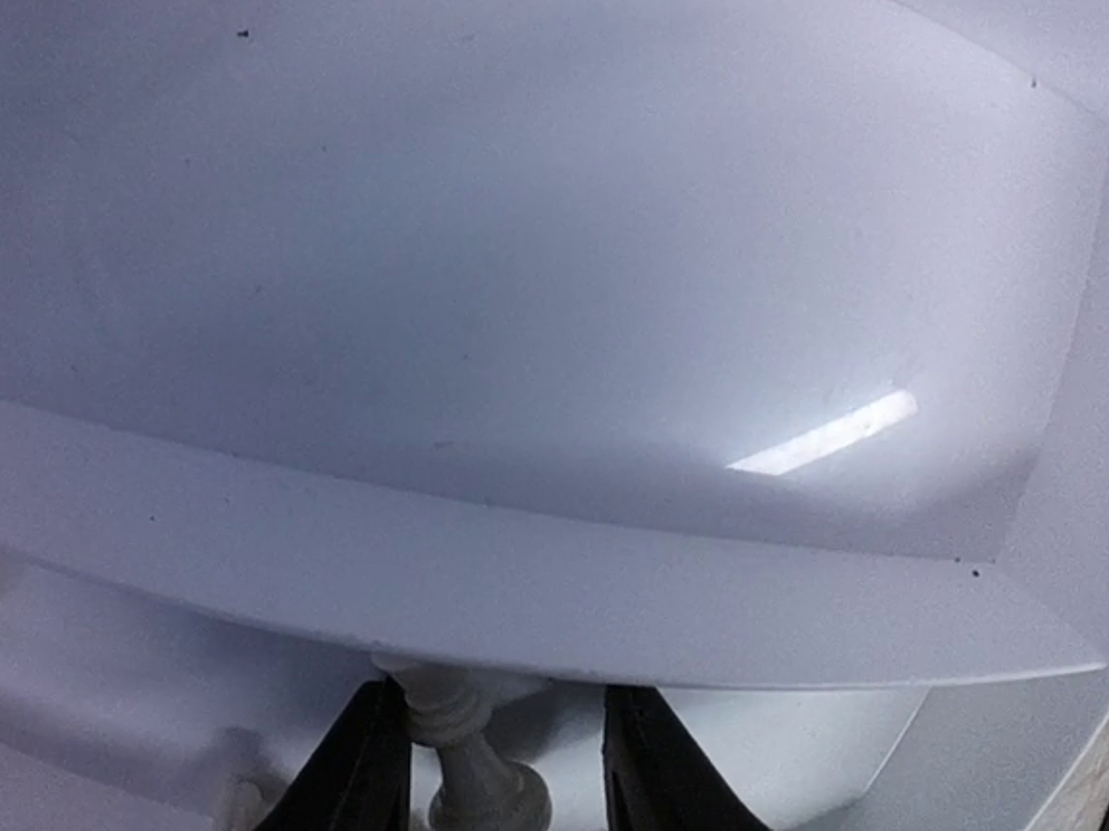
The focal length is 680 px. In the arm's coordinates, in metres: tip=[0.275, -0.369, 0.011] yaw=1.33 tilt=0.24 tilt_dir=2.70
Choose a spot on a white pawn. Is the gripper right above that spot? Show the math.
White pawn: pixel (488, 793)
Spot straight below the gripper: (504, 701)
Offset right in the image ≈ -0.003 m
Offset up in the image ≈ -0.013 m
Image right, in the arm's axes = (cos(yaw), sin(yaw)) = (cos(1.33), sin(1.33)) = (0.238, 0.971)
Image up, in the arm's axes = (-sin(yaw), cos(yaw)) = (-0.971, 0.238)
Move = offset right · image right + offset up · image up = -0.003 · (0.238, 0.971) + (-0.013) · (-0.971, 0.238) = (0.012, -0.006) m
Goal = tip + move = (0.275, -0.369) + (0.012, -0.006) = (0.287, -0.375) m
Distance to move = √(0.012² + (-0.006)²) = 0.013 m
Lined up (within 0.02 m)? 0.013 < 0.02, so yes
